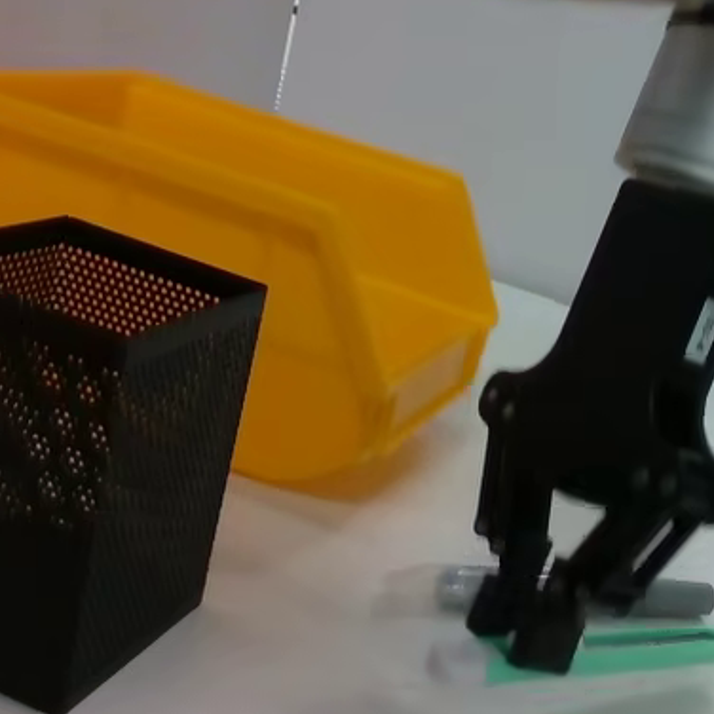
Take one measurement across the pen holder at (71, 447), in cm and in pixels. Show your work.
Physical size ≈ 13.3 cm
Opposite edges: (2, 692), (101, 227)
Size in pixels = √((101 − 2)² + (692 − 227)²) = 475 px
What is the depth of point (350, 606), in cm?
38.8
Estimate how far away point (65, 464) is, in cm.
28.8
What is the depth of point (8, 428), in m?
0.290
